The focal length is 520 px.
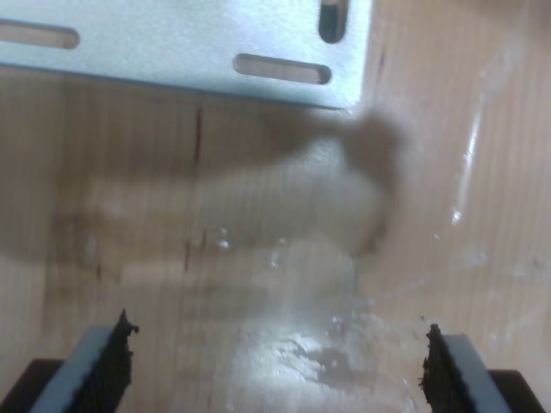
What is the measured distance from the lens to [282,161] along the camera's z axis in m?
0.169

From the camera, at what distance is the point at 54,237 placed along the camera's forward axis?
16.1cm

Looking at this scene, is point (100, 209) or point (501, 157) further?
point (501, 157)

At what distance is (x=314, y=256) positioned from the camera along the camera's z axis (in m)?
0.175

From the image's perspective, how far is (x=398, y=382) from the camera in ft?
0.616

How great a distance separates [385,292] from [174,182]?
81 mm

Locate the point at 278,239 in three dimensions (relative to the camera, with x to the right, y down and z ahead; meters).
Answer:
(-0.001, 0.012, 0.172)

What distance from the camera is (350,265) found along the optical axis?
7.00 inches

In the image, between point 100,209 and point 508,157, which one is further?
point 508,157

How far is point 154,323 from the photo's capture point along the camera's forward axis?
0.170m

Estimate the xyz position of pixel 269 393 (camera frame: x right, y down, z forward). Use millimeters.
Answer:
(-4, 65, 180)

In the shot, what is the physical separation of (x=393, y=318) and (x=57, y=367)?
11.6 centimetres

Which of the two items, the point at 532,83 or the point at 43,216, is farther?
the point at 532,83

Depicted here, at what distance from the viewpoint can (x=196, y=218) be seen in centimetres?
16.7

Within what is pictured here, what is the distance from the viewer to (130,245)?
165 mm

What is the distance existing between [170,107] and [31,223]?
54 millimetres

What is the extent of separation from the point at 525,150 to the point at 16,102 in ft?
0.538
